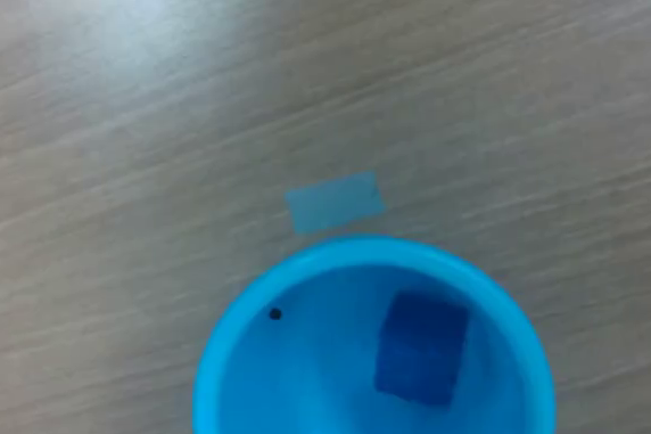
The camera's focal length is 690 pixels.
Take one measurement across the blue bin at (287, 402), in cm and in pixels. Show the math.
Physical size ≈ 9.7 cm
Edges: (195, 387), (552, 387)
Size in pixels = 552 - 195 = 357 px
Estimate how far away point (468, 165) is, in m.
0.250
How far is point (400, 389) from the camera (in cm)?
23.3
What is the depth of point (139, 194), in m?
0.256
